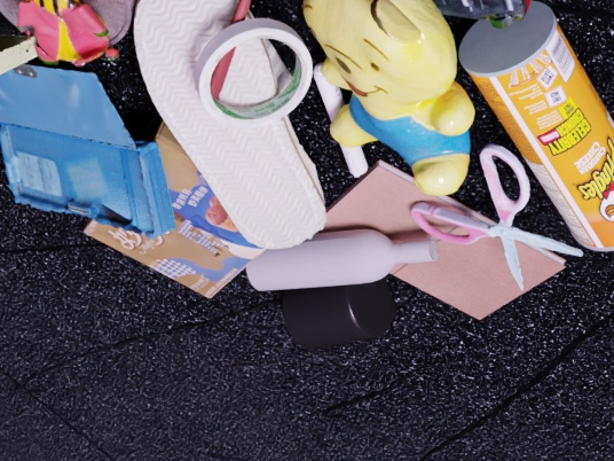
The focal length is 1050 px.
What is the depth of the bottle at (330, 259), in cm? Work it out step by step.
Edges: (246, 267), (437, 248)
Actual size ≈ 18.9 cm
Apparent size = sqrt((437 - 246)^2 + (267 - 248)^2) = 192 px
Distance = focal length * actual size / apparent size = 1050 * 18.9 / 192 = 103.4 cm
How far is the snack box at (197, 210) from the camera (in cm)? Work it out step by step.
Edges: (162, 123), (209, 297)
Actual size ≈ 17.8 cm
Apparent size = sqrt((209 - 162)^2 + (297 - 123)^2) = 180 px
Distance = focal length * actual size / apparent size = 1050 * 17.8 / 180 = 103.8 cm
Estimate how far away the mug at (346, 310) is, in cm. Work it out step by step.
Edges: (285, 322), (396, 309)
Actual size ≈ 11.8 cm
Apparent size = sqrt((396 - 285)^2 + (322 - 309)^2) = 112 px
Distance = focal length * actual size / apparent size = 1050 * 11.8 / 112 = 110.6 cm
